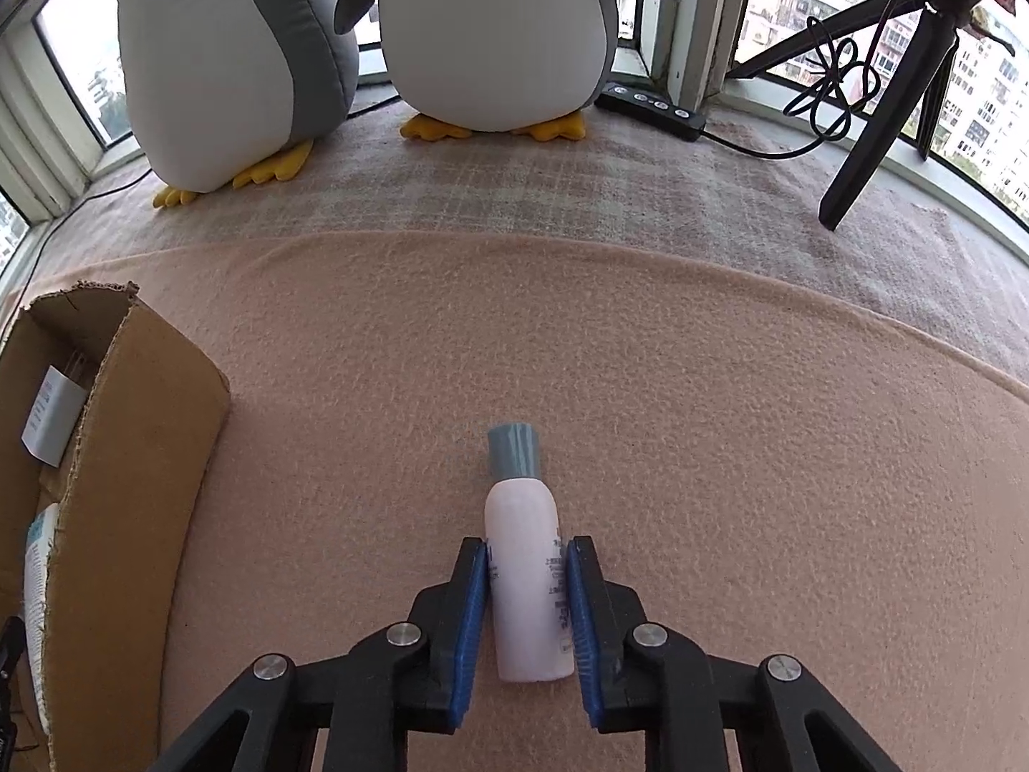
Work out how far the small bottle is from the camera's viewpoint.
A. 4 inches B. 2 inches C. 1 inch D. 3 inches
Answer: A
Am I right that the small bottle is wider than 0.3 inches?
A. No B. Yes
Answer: B
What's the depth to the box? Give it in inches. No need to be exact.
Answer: 5 inches
